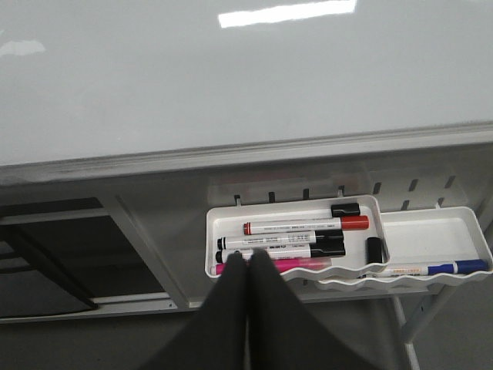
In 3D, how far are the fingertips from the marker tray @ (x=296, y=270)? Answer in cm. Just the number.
29.1

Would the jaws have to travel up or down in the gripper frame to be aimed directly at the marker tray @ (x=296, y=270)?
down

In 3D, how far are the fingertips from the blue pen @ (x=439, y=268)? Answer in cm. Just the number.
38.2

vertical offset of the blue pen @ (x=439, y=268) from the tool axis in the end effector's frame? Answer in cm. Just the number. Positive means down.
17.6

